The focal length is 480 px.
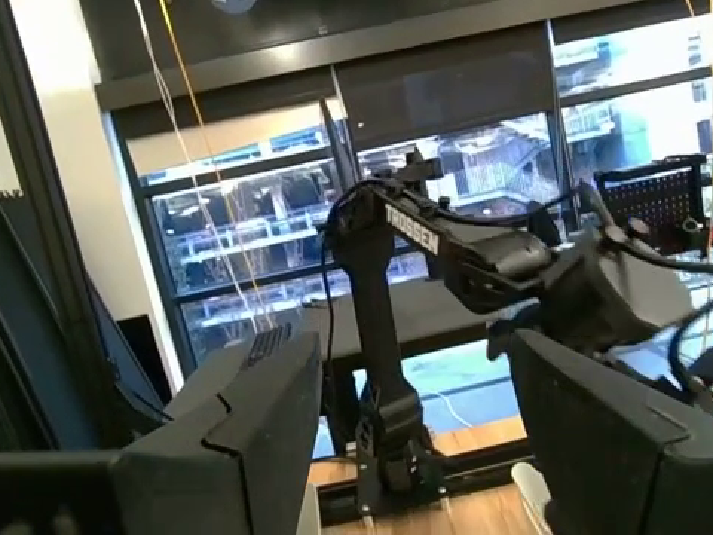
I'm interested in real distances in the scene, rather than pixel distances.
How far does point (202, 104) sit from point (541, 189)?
2587mm

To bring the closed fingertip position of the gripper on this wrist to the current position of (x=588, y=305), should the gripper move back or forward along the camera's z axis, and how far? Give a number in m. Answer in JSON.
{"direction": "forward", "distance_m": 0.228}

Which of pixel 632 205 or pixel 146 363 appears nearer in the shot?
pixel 632 205

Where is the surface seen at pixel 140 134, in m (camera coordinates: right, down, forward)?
(-1.576, -0.971, 3.559)

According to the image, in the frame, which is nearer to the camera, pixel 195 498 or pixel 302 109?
pixel 195 498

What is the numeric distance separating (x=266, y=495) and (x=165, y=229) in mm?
3905

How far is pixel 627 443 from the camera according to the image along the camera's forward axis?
2.50 inches

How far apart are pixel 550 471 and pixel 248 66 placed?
12.086 feet

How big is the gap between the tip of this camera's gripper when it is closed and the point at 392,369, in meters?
0.547

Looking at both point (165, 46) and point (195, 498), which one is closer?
point (195, 498)

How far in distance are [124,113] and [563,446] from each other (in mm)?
4013

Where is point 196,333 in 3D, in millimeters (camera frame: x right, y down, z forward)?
(-1230, 511, 3763)

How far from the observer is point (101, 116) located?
330.2 centimetres

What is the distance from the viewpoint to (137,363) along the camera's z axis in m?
3.289

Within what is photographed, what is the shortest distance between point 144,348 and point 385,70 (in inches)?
101.79

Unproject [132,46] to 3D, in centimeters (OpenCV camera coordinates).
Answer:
(-155.9, -154.0, 339.5)

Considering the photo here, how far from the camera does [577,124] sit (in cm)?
354.0

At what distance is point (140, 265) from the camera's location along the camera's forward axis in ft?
11.064

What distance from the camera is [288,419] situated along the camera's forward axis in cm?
7.7

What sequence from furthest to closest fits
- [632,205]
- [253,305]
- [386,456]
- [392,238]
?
[253,305] → [632,205] → [386,456] → [392,238]

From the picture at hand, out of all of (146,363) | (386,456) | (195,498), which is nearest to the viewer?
(195,498)

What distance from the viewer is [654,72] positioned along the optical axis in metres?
3.480

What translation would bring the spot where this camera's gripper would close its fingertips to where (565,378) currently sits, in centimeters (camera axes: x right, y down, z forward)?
(2.0, 0.0, -2.9)

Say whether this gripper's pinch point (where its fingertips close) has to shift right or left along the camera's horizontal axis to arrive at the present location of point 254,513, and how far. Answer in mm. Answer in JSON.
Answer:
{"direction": "left", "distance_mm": 29}

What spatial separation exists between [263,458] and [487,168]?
3736 mm

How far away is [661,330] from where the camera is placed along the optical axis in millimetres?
308

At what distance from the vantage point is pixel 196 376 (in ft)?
4.163
